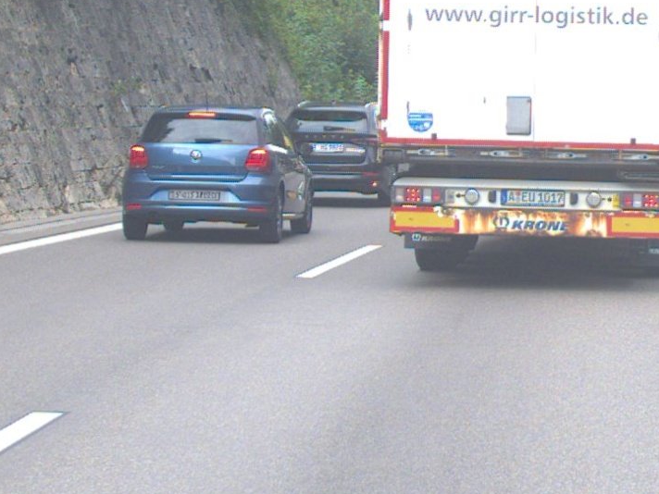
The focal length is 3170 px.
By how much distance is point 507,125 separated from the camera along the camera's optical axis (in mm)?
24964

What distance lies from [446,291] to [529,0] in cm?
262

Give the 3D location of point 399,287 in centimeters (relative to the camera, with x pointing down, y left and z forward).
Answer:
(33, -59, 2662)

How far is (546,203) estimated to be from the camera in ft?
83.0

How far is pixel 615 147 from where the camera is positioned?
24916mm

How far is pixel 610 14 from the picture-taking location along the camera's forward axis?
24792 mm

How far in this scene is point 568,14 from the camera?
81.4 feet

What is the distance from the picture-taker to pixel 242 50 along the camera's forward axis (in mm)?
55184

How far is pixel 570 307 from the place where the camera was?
24.4m

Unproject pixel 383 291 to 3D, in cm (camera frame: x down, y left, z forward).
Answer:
(36, -45, 2608)

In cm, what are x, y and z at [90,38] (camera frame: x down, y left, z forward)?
(-285, 330, 4372)

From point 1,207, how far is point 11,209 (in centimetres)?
62

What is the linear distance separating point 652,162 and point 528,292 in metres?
1.65

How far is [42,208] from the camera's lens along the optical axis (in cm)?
3754

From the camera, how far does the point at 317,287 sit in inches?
1036
